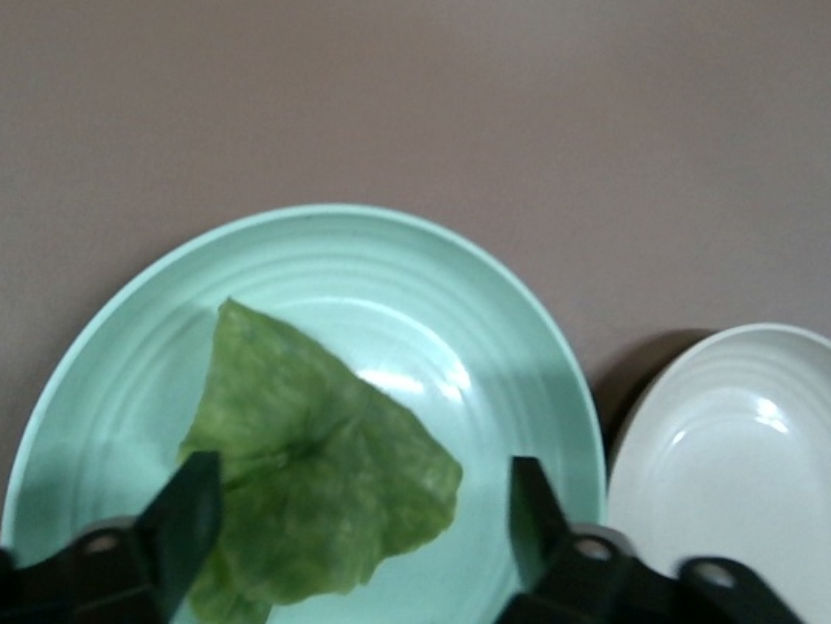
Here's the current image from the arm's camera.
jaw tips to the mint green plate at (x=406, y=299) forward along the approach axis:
0.069 m.
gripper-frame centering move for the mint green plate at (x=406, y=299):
Right: 0.012 m, up: 0.044 m.
